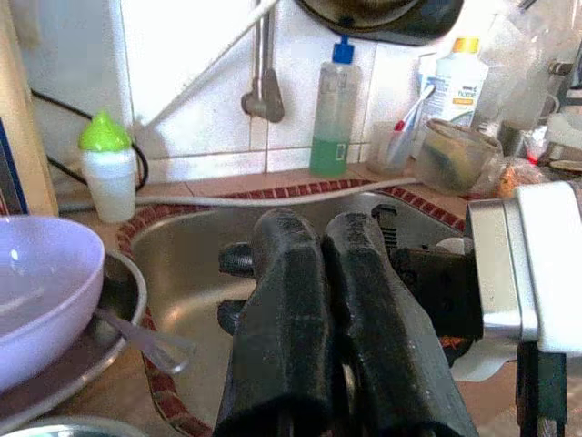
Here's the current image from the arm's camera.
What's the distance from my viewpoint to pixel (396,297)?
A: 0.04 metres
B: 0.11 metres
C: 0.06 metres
C
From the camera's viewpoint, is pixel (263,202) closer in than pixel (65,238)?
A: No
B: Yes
A
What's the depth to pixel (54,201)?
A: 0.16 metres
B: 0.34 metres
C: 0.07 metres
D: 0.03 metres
B
